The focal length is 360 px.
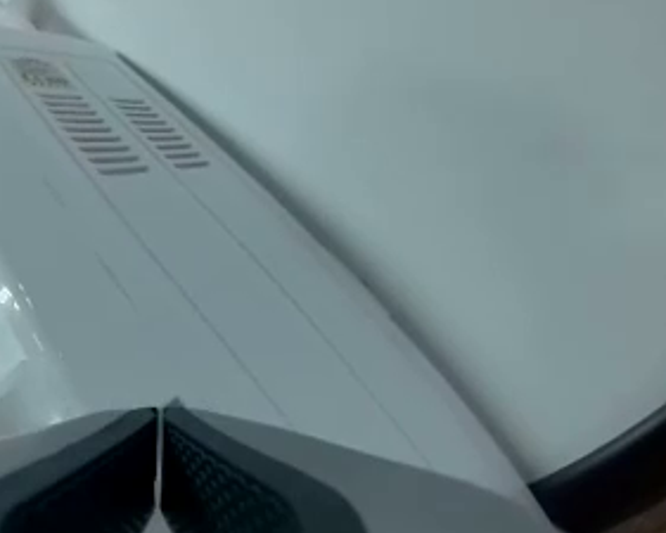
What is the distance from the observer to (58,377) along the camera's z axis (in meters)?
0.113

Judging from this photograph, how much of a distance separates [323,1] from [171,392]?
0.354m

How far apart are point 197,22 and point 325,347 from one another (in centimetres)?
36.7

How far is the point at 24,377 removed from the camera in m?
0.120

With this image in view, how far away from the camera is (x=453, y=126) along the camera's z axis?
0.311m

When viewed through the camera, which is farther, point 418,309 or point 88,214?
point 418,309

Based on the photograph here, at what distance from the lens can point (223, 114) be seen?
36.1cm

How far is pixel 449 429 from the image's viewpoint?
1.009 feet

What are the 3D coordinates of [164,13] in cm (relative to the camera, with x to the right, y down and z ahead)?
(-17.6, -31.3, 34.3)

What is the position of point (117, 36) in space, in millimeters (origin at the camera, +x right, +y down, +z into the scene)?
(-262, -318, 366)

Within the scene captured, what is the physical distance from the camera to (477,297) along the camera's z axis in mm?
340

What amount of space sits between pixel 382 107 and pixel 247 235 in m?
0.168

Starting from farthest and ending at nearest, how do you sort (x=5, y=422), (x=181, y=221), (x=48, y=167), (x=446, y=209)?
(x=446, y=209) > (x=181, y=221) > (x=48, y=167) > (x=5, y=422)

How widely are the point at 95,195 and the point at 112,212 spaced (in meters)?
0.017

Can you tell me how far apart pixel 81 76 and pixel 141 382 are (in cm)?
32.1

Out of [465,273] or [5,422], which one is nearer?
[5,422]

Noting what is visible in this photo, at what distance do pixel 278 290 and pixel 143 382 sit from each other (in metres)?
0.131

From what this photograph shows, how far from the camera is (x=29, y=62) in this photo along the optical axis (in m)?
0.222

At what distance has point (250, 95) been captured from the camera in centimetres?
34.8

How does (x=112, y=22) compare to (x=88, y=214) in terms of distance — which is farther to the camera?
(x=112, y=22)

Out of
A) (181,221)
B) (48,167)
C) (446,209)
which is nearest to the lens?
(48,167)

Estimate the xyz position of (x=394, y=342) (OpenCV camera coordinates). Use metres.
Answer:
(0.054, 0.064, 0.331)

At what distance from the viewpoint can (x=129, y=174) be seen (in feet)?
0.727
